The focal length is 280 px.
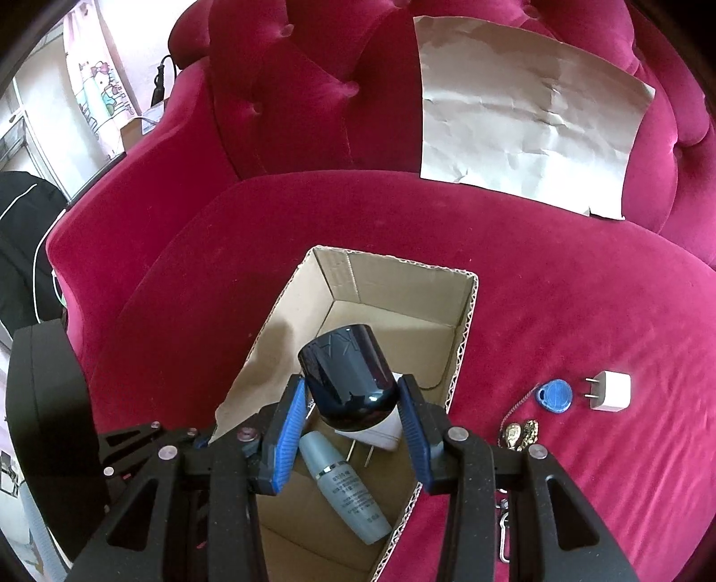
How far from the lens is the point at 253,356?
160 millimetres

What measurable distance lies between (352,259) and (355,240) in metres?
0.109

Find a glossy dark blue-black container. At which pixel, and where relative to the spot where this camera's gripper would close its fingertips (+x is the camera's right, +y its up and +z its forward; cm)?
(349,376), offset (-0.3, 1.0, -2.1)

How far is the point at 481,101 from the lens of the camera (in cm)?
24.1

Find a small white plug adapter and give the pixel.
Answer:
(611,390)

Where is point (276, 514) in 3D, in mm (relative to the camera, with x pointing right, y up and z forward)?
(-57, -151, 158)

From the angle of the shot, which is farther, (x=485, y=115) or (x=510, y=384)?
(x=485, y=115)

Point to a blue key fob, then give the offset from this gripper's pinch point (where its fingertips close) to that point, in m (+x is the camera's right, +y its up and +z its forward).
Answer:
(555,396), offset (0.154, -0.029, 0.033)

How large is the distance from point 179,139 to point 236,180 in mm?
171

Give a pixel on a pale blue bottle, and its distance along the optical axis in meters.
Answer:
(345, 488), 0.142 meters

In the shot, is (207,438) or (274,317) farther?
(274,317)

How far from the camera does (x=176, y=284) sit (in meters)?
0.328

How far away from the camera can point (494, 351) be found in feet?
0.648

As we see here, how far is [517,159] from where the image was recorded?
0.895ft

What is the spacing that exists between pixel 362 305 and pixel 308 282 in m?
0.057

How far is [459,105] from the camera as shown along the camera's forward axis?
25.7 centimetres

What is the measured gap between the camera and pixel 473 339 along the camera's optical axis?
0.680ft

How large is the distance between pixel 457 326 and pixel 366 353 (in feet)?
0.390

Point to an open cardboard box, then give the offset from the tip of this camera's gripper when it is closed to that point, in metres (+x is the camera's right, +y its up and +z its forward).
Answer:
(403,287), offset (0.035, 0.054, 0.066)

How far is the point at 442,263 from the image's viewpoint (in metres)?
0.253

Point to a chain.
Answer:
(522, 432)

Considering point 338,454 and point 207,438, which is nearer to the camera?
point 207,438

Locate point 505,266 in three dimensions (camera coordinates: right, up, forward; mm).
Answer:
(147, 44, 236)
